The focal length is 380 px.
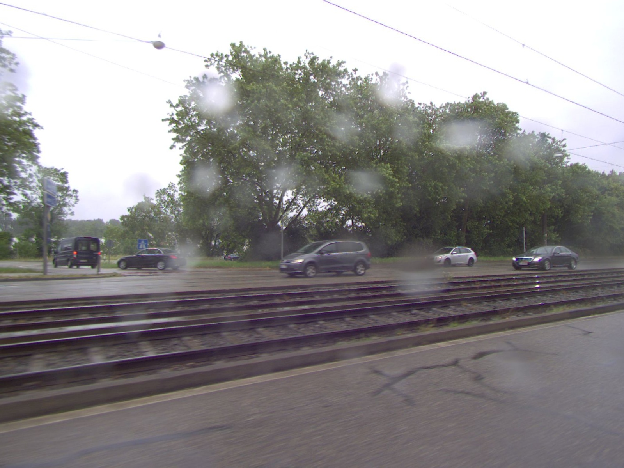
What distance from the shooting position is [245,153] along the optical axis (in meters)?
26.7

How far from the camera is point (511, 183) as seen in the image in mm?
47769

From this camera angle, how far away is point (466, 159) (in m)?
39.7

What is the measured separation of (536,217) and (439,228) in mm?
14300

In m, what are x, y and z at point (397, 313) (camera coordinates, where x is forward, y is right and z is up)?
(8.44, 1.84, -1.66)

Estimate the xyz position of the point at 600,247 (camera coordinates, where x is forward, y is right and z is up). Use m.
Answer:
(58.23, 41.78, -1.93)

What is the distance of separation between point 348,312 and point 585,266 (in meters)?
21.1

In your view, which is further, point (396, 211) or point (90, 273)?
point (396, 211)

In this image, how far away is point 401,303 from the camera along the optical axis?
9171 millimetres

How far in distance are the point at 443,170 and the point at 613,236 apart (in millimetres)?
37976

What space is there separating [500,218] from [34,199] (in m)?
66.4

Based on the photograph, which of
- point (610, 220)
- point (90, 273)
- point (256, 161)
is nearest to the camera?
point (90, 273)

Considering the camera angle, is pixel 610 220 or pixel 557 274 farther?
pixel 610 220

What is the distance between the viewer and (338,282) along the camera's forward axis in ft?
42.7

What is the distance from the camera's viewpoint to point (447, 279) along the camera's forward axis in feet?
49.0

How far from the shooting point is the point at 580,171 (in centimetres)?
4787

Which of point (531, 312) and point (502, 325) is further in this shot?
point (531, 312)

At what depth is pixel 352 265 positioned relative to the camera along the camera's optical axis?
1889 cm

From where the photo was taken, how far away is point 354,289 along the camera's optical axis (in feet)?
40.2

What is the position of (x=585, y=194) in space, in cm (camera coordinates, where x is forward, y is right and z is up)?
(4818, 3285, 462)

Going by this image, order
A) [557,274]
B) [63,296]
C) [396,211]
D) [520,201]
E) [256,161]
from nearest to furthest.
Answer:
[63,296], [557,274], [256,161], [396,211], [520,201]

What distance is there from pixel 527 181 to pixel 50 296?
51414 millimetres

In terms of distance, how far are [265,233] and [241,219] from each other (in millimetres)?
2874
